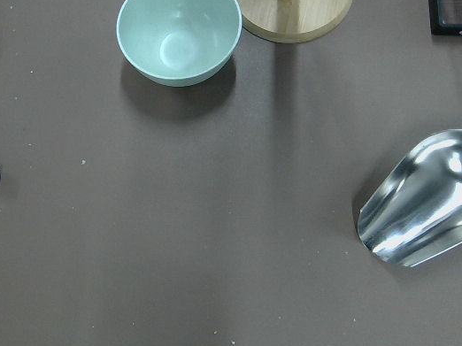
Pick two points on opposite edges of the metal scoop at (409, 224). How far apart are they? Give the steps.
Physical span ~ 10.8 cm
Edge pixels: (409, 152), (409, 265)
Span in pixels = 265 - 152 = 113 px
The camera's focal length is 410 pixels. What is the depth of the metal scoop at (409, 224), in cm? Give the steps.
Depth = focal length * physical span / span in pixels = 410 * 10.8 / 113 = 39.2 cm
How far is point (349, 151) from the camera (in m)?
0.438
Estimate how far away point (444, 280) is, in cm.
39.4
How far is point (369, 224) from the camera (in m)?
0.398
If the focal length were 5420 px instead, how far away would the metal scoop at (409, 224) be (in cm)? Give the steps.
Depth = focal length * physical span / span in pixels = 5420 * 10.8 / 113 = 518.0 cm
